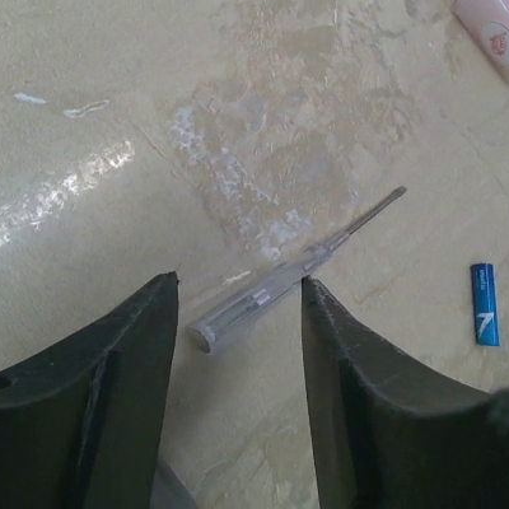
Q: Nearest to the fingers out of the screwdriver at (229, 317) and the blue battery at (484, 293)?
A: The screwdriver.
